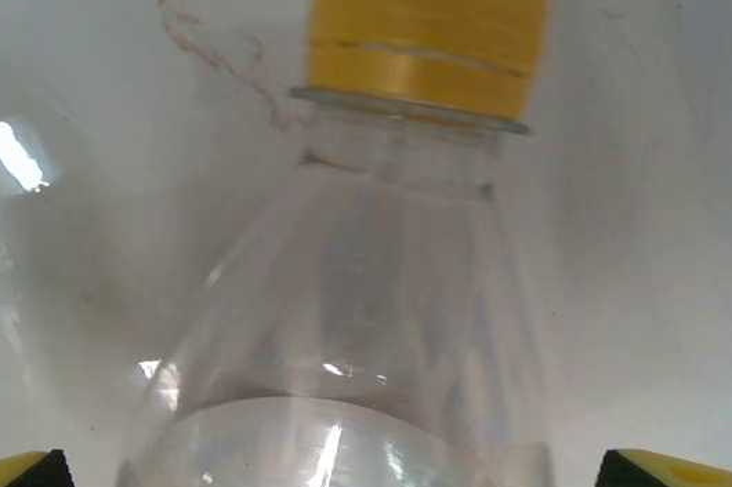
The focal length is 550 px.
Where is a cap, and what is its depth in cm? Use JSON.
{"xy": [423, 24], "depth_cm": 8.9}
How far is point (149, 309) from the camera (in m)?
0.116
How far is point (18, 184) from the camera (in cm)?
10.5
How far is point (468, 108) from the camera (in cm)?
9.8
